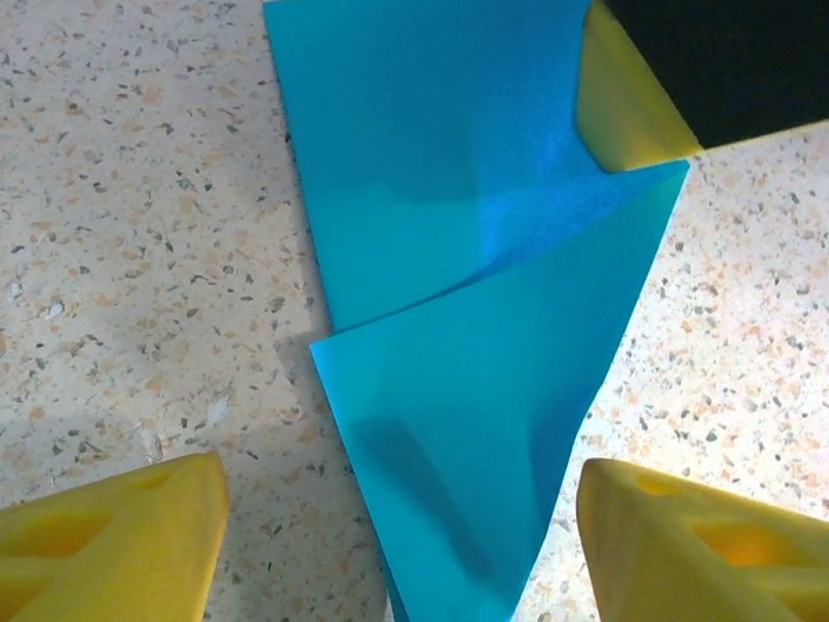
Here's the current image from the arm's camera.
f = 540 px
* **the paper located at [469, 221] lateral side vs the fingertips:** right
* **the paper located at [469, 221] forward distance from tips along the gripper's pointing direction (inches):** 3
